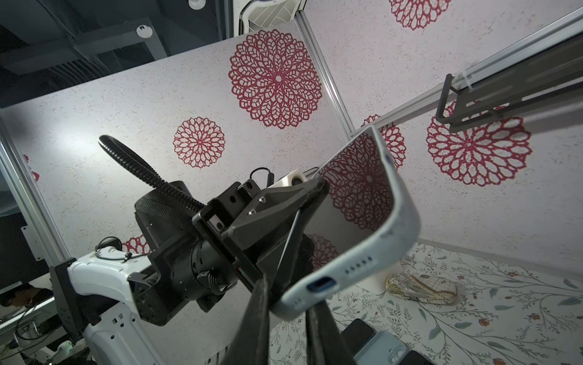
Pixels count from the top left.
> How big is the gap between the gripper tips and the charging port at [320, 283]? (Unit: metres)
Looks like 0.025 m.
